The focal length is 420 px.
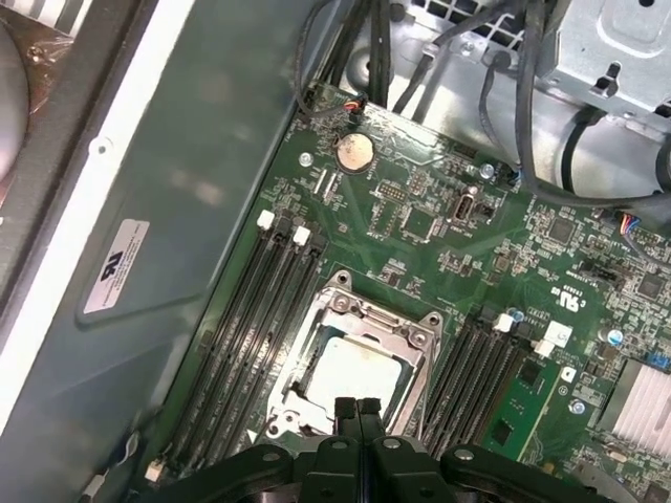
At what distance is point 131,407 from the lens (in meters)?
0.201

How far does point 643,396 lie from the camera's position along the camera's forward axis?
0.220 metres

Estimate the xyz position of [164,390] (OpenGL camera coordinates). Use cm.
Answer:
(-9.5, -7.6, -23.3)

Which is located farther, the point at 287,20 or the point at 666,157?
the point at 666,157

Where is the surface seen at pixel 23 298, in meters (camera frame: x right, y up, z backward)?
(-0.064, -0.009, -0.085)

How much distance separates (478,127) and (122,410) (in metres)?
0.241

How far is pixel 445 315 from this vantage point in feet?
0.760

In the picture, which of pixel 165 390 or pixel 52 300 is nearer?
pixel 52 300

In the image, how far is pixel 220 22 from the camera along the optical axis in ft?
0.389

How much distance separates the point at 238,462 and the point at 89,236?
0.064m

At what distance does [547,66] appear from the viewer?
0.155 m

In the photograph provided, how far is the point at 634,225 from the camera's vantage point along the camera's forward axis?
21.2cm

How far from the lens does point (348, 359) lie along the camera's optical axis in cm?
22.4

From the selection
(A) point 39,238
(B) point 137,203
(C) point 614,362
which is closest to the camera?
(A) point 39,238

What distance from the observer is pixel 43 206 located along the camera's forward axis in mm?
84

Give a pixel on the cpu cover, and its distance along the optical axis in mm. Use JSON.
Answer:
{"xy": [418, 337], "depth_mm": 225}

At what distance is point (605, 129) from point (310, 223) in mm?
181

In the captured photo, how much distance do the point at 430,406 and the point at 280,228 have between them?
0.416ft
